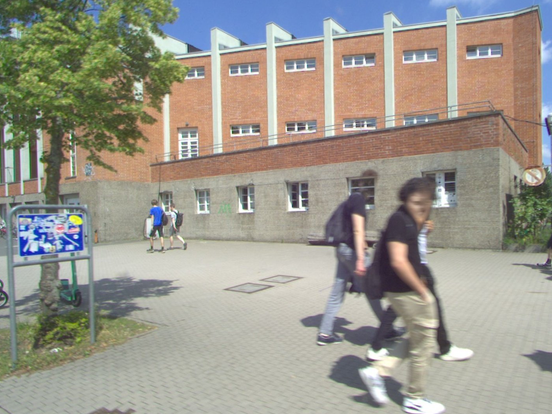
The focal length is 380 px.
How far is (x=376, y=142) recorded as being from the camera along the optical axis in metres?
13.9

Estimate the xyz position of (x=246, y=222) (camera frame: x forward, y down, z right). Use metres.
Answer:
(18.01, 0.68, -1.34)

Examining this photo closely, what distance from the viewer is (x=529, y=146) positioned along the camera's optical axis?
18421 millimetres

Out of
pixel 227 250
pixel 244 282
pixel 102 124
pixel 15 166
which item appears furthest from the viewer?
pixel 15 166

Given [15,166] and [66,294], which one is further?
[15,166]

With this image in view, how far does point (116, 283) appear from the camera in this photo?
8.51 m

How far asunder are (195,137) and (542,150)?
808 inches

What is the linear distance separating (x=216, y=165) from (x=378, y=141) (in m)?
8.57

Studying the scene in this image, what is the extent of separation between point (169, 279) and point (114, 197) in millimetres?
13692

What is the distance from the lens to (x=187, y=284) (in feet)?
26.4

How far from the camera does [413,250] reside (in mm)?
2615

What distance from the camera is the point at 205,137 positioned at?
23043 mm

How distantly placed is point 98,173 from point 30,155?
1500 cm

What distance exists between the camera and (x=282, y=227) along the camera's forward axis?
16.7m

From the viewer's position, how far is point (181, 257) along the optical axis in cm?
1261

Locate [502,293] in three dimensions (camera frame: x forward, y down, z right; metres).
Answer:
(6.22, 1.42, 3.89)

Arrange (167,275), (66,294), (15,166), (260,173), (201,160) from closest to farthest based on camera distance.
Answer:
(66,294), (167,275), (260,173), (201,160), (15,166)

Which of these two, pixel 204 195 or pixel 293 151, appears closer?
pixel 293 151

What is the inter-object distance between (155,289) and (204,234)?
12128mm

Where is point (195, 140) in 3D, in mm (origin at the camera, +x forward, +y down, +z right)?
(23415, -3746, -4722)

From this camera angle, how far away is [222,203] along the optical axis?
19.1 m

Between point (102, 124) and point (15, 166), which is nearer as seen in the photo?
point (102, 124)

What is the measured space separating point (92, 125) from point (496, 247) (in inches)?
438
